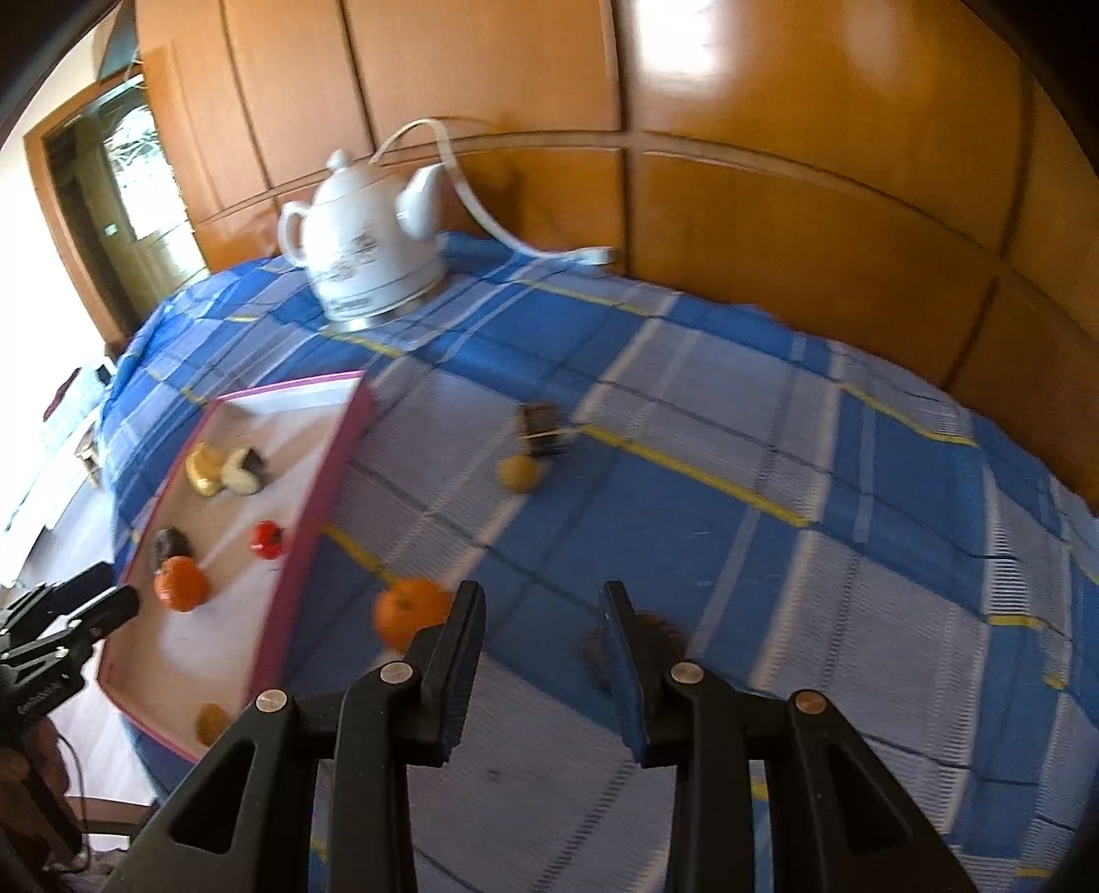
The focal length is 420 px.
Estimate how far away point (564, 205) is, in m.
0.405
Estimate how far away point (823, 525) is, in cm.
22.2
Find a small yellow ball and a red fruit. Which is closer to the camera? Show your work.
Small yellow ball: at (516, 472), depth ≈ 25.0 cm
Red fruit: at (265, 534), depth ≈ 22.5 cm
Comparison: 22.5 < 25.0
Answer: red fruit
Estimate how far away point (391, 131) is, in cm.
41.0
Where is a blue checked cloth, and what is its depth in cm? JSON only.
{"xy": [837, 532], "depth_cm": 21.8}
